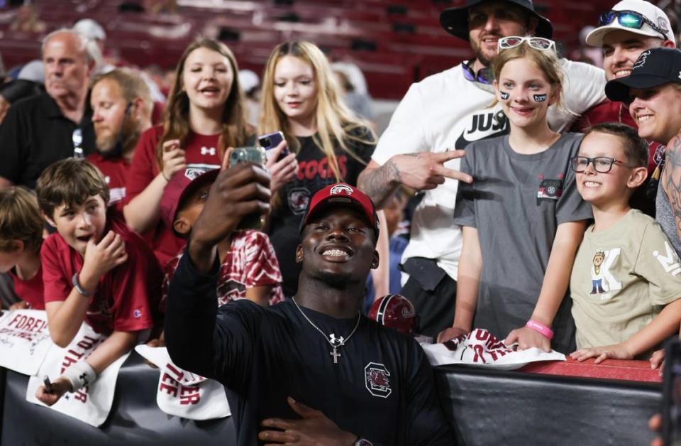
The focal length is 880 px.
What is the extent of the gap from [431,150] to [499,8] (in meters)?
0.63

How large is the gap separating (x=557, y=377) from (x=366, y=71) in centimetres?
950

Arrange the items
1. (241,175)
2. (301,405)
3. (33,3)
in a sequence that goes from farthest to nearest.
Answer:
(33,3), (301,405), (241,175)

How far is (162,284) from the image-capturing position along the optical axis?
11.9 ft

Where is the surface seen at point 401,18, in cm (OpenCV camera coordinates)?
(98, -328, 1411)

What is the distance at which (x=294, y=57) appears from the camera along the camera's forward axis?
13.6 ft

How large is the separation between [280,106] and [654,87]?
1879 millimetres

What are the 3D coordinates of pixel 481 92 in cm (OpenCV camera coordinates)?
(57, -53, 356)

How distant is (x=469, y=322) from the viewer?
10.7 feet

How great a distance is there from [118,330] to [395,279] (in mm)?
2029

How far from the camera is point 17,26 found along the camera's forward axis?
13570mm

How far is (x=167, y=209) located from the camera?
3.80 meters

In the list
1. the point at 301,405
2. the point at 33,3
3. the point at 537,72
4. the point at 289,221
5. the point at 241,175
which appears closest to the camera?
the point at 241,175

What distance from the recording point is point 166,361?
127 inches

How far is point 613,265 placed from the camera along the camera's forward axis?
2863mm

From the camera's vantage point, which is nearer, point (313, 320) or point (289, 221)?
point (313, 320)

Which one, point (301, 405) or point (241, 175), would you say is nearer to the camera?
point (241, 175)

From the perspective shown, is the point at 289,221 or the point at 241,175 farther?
the point at 289,221

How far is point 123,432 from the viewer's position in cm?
343

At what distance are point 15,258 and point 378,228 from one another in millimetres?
1846

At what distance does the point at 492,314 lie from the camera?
10.5 ft

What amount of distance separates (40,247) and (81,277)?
0.77 meters

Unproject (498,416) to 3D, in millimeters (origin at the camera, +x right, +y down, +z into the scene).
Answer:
(500, 612, 2791)
